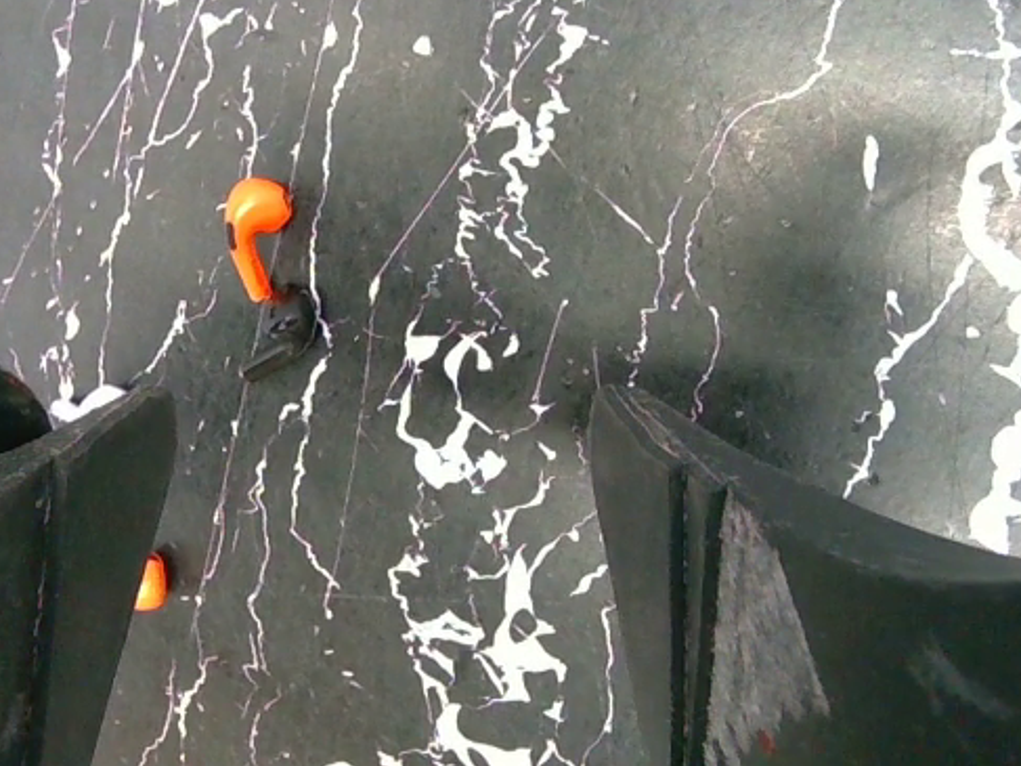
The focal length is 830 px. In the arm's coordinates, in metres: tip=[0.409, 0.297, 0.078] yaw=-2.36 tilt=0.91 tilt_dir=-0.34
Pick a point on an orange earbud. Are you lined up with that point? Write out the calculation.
Orange earbud: at (258, 206)
Spot straight below the gripper: (501, 359)
Error right in the picture ≈ -0.062 m
Error up in the picture ≈ 0.037 m
Picture right, in the arm's axes = (cos(yaw), sin(yaw)) = (cos(-2.36), sin(-2.36)) = (-0.710, -0.704)
Picture up, in the arm's axes = (-sin(yaw), cos(yaw)) = (0.704, -0.710)
Move = error right · picture right + error up · picture up = -0.062 · (-0.710, -0.704) + 0.037 · (0.704, -0.710) = (0.070, 0.017) m
Goal = tip + move = (0.409, 0.297) + (0.070, 0.017) = (0.479, 0.314) m
Distance to move = √(0.070² + 0.017²) = 0.072 m
Lined up (within 0.02 m)? 0.072 ≥ 0.02, so no
